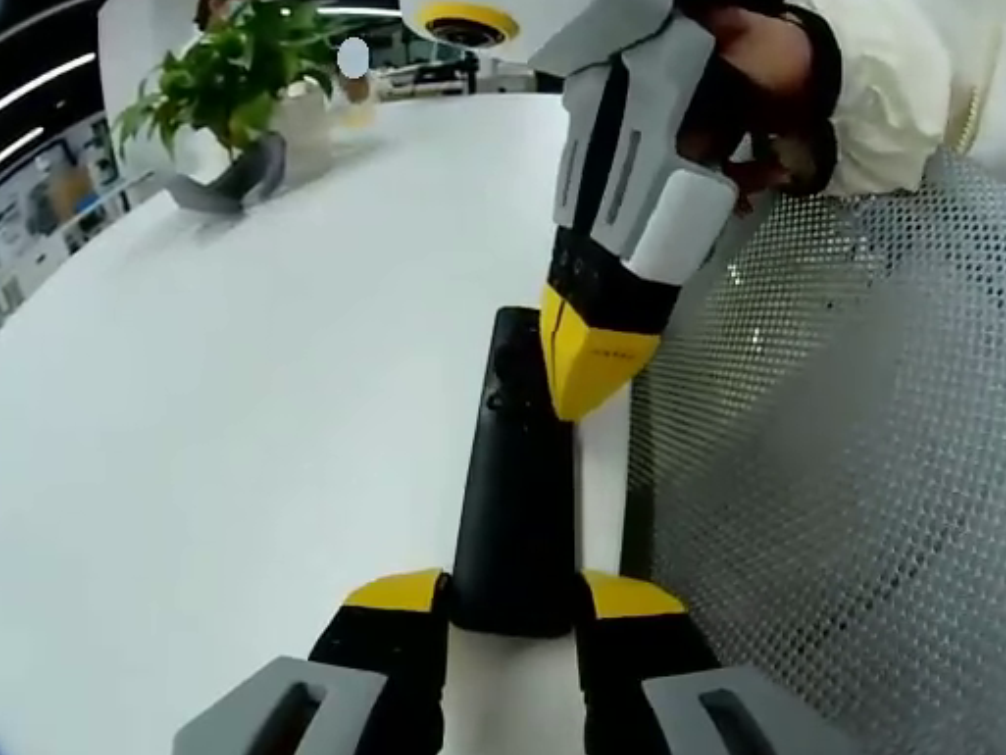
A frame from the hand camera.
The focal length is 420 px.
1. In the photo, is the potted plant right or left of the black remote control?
left
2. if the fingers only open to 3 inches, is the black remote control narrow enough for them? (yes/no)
yes
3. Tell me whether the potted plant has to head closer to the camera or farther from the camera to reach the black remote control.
closer
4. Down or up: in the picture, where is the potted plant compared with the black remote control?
up
